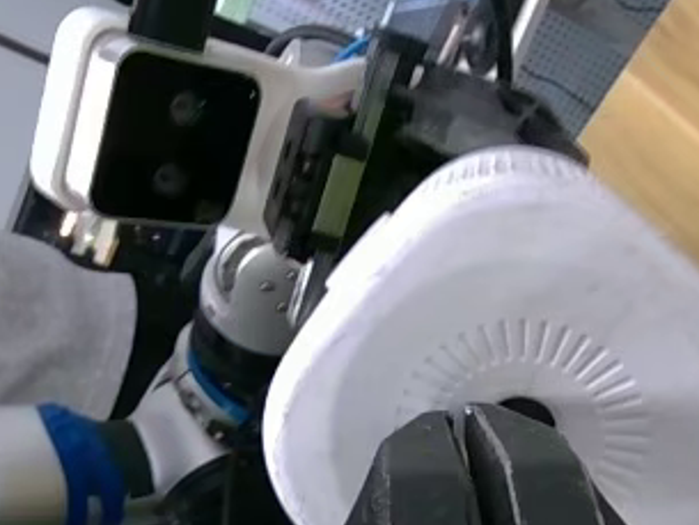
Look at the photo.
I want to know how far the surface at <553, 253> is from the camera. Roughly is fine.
about 4 in

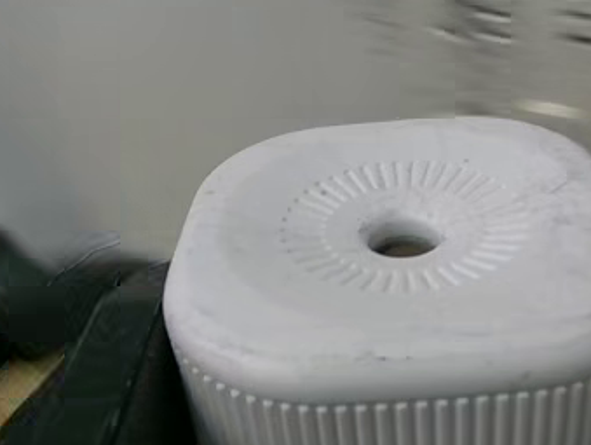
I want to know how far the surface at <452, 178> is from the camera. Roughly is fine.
about 4 in

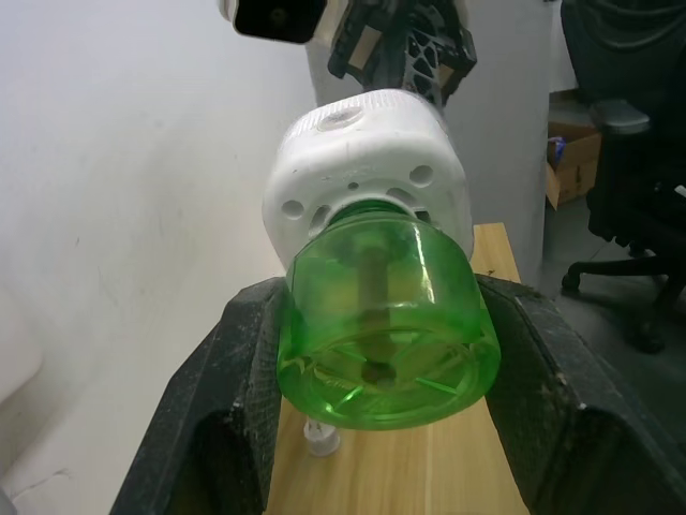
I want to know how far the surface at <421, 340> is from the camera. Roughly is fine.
about 3 in

